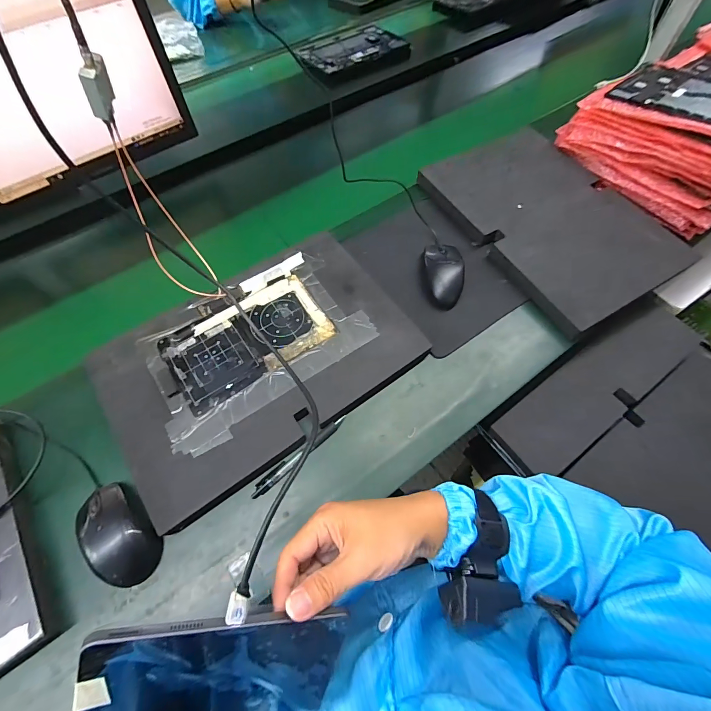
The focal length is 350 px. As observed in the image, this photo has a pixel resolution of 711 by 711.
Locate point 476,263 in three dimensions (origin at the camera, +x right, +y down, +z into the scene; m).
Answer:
(0.196, -0.150, 0.572)

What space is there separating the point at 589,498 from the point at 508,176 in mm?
519

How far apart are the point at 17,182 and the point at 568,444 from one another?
927mm

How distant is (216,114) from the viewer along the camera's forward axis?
77.6cm

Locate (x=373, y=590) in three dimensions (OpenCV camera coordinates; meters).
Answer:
(0.021, 0.278, 0.413)

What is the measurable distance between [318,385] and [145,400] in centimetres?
21.2

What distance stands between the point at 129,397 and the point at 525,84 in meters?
1.435

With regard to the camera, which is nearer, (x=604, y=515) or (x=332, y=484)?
(x=604, y=515)

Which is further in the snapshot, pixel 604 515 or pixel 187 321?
pixel 187 321

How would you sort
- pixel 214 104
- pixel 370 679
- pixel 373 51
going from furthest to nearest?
pixel 373 51 → pixel 214 104 → pixel 370 679

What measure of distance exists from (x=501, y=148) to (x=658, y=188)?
0.254 m

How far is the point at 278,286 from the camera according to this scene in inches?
20.00

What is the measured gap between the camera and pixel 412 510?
299mm

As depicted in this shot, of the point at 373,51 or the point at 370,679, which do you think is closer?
the point at 370,679

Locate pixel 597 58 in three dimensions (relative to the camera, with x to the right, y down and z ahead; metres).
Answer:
(0.695, -0.853, 1.011)

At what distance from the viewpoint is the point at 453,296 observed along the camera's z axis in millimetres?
518

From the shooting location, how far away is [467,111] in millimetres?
1257

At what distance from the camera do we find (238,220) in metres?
0.618

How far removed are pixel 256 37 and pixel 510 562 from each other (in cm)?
150.8

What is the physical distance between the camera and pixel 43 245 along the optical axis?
63.9cm

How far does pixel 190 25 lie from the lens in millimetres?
918

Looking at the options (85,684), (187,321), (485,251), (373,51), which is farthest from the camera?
(373,51)

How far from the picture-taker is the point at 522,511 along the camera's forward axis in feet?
1.073
